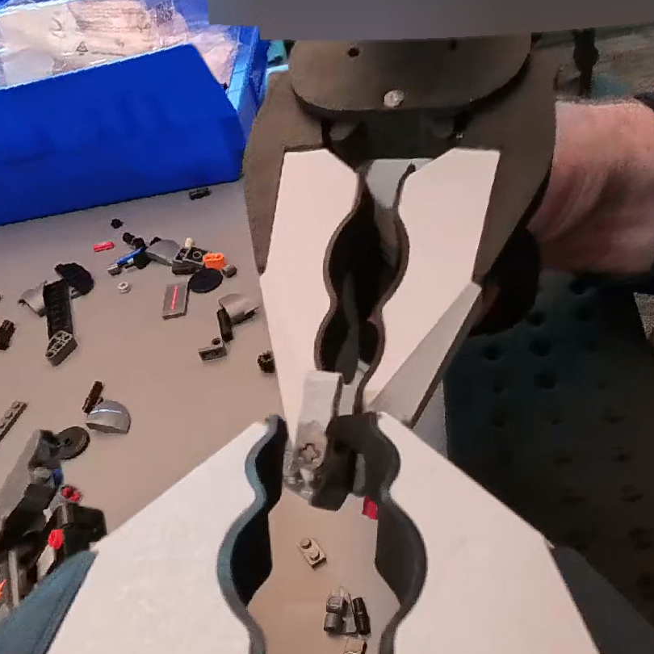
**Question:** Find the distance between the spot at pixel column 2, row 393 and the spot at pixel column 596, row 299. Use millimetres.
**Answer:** approx. 365 millimeters

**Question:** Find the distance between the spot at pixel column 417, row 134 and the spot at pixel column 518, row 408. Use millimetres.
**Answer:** approx. 146 millimeters

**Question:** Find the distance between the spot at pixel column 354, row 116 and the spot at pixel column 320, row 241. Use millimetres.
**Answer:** approx. 41 millimeters

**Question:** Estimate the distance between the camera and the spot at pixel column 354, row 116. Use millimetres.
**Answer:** approx. 216 millimeters

